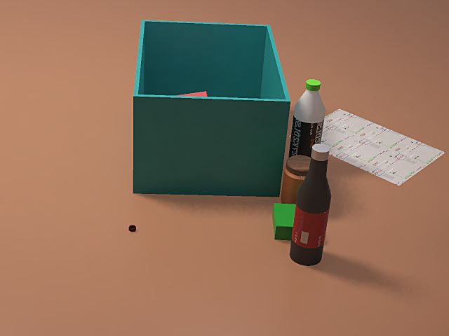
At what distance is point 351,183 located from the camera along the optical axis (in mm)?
1724

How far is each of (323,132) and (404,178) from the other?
9.75 inches

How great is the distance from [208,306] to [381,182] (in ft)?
1.847

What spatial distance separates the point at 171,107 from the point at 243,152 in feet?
0.570

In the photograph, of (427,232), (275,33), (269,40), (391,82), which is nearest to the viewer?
(427,232)

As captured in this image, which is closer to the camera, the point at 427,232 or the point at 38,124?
the point at 427,232

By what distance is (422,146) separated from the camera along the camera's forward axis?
1883 mm

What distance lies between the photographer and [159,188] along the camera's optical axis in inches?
64.32

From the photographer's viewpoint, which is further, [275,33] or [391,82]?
[275,33]

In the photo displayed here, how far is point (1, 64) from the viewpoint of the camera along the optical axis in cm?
212.6

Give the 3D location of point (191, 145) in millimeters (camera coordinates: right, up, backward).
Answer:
(-64, 45, -1585)

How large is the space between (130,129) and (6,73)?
1.436 feet

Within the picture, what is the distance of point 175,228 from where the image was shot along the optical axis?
1.541 meters

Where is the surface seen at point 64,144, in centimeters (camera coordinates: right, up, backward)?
(-35.6, 5.2, -178.8)

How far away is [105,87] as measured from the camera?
6.713ft

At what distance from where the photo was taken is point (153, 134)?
156.8 centimetres

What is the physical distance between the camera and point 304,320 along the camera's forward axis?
133.9cm

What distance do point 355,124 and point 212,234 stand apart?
595mm

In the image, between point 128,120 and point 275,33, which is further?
point 275,33

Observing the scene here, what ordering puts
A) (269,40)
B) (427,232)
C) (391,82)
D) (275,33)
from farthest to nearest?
(275,33)
(391,82)
(269,40)
(427,232)

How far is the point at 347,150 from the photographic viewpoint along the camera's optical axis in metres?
1.846

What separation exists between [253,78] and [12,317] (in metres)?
0.893

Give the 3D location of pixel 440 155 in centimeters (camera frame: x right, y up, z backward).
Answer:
(49.7, 2.8, -185.1)
